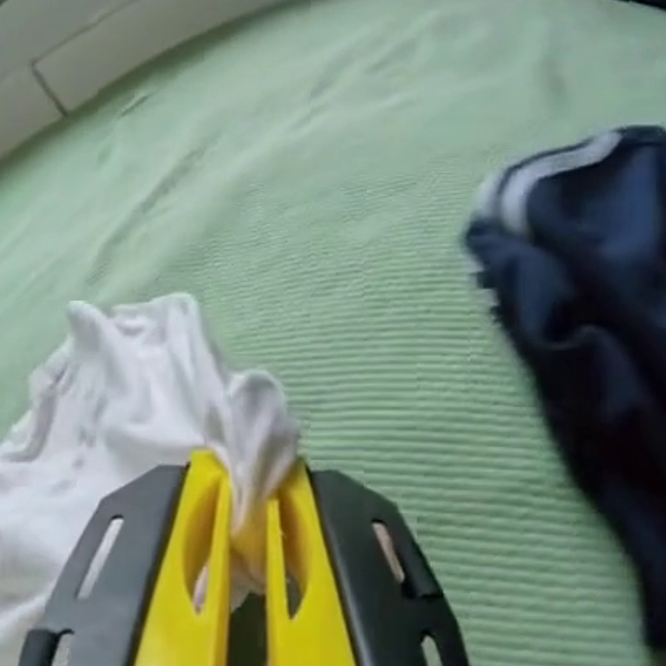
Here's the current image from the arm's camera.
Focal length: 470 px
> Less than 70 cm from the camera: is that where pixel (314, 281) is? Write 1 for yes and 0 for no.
1
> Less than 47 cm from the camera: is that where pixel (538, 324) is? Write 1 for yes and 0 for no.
1
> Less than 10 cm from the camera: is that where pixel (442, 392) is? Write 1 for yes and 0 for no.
0
